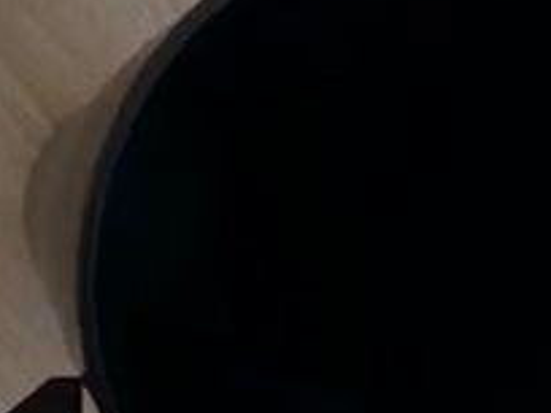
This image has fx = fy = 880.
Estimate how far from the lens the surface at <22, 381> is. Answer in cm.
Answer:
About 21.2 cm from the camera.
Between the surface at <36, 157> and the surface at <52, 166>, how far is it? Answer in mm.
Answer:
Just about 4 mm.
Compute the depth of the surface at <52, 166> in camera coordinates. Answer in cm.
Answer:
About 21.2 cm.
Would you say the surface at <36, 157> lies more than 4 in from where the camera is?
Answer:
yep
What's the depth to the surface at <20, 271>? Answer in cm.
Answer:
21.2 cm, roughly.
